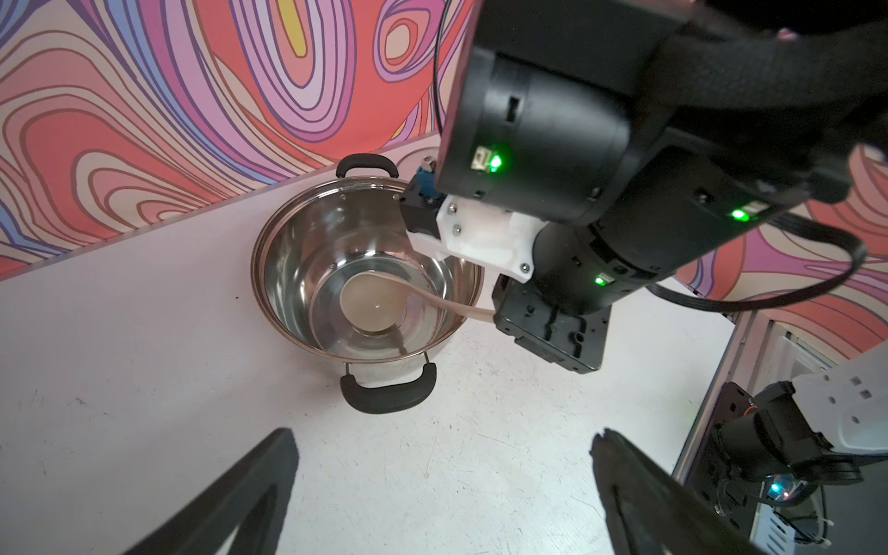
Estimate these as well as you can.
On which side, left or right, of the fingers is the black side handle at (x=396, y=397)? Use a full sentence.
Answer: With the gripper as reference, the black side handle at (x=396, y=397) sits to the left.
Left/right offset of the steel pot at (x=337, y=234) with respect to the end effector? Use centimetres. Use a full sentence.
Answer: The left/right displacement of the steel pot relative to the tool tip is 15.1 cm left.
Depth estimate for the spoon, please. Use centimetres. Use a full sentence.
Answer: The distance between the lens and the spoon is 46.4 cm.
How far does the hand have to reach forward to get level with the steel pot? Use centimetres. Use a full sentence.
Answer: In the pointing direction, the distance still to close between the jaws and the steel pot is 34.9 cm.
